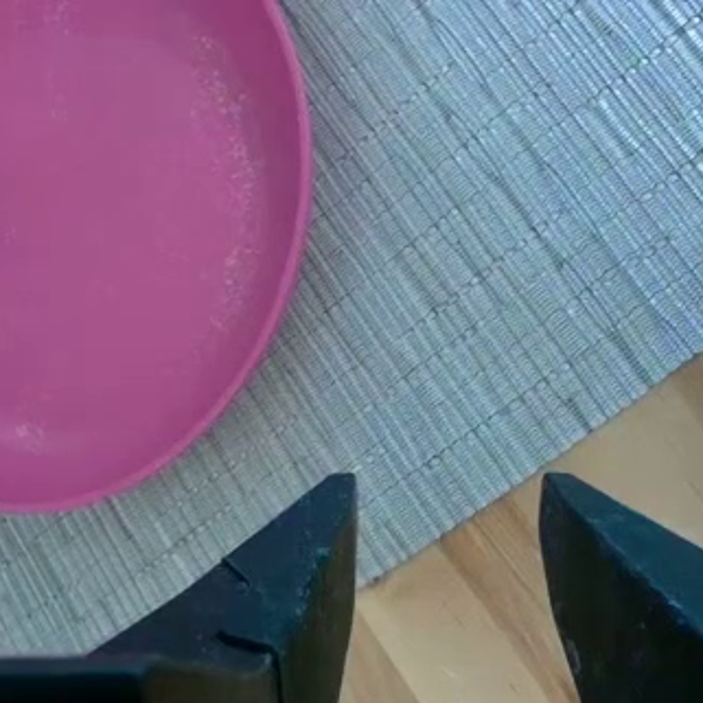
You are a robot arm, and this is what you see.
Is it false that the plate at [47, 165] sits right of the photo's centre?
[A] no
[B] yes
[B]
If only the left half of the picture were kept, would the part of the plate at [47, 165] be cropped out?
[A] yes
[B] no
[B]
